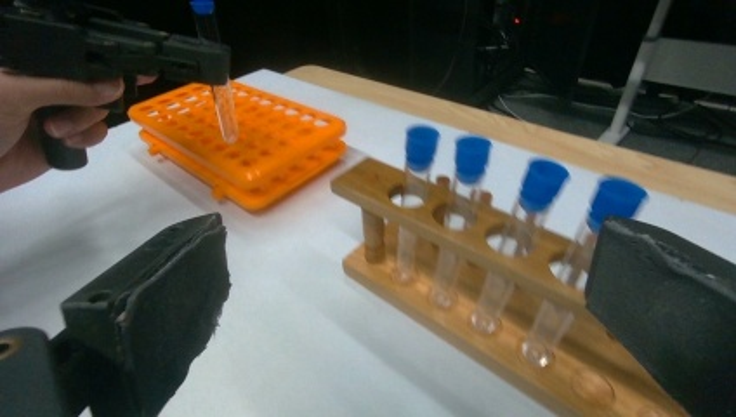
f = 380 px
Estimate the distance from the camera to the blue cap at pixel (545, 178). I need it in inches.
approximately 5.8 inches
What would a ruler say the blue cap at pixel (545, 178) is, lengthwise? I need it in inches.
approximately 0.9 inches
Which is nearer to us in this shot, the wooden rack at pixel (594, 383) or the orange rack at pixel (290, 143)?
the wooden rack
